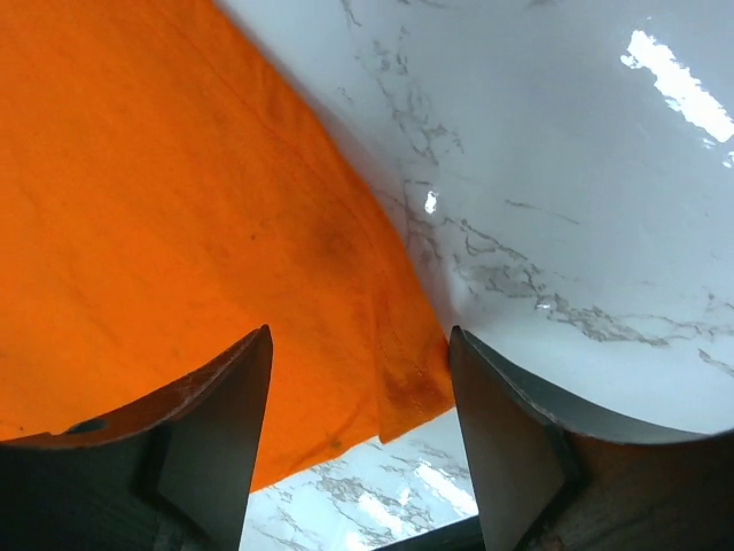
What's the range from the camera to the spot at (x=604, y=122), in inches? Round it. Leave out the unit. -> 4
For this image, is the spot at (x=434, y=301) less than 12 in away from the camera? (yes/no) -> Yes.
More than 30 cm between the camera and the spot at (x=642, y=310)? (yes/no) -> No.
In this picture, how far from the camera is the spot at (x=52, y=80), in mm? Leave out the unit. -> 158
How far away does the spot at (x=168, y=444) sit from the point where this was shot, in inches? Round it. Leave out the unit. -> 3
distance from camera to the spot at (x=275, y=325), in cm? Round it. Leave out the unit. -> 19
